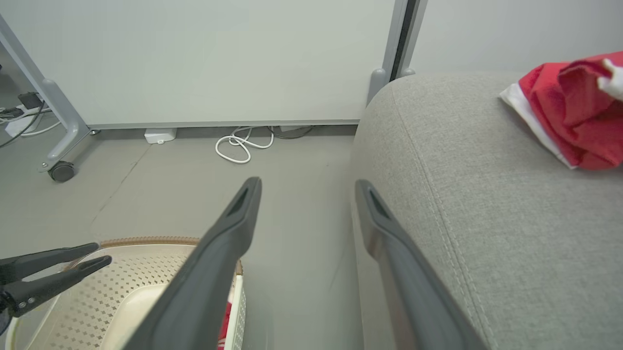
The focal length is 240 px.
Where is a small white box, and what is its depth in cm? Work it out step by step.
Pixel: (161, 134)
Edge pixels: (144, 136), (175, 135)
Size in pixels = √((175 − 144)² + (136 − 135)²) = 31 px
Actual size ≈ 9.9 cm
Depth = focal length × actual size / size in pixels = 240 × 9.9 / 31 = 76.6 cm
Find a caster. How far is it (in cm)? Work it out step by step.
Pixel: (62, 171)
Edge pixels: (53, 179), (72, 163)
Size in pixels = √((72 − 53)² + (179 − 163)²) = 25 px
Actual size ≈ 6.9 cm
Depth = focal length × actual size / size in pixels = 240 × 6.9 / 25 = 66.2 cm
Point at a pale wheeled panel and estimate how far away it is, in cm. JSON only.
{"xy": [219, 59], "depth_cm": 61.8}
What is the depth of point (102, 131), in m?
0.856
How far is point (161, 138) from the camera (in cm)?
80.4
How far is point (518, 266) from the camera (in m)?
0.154
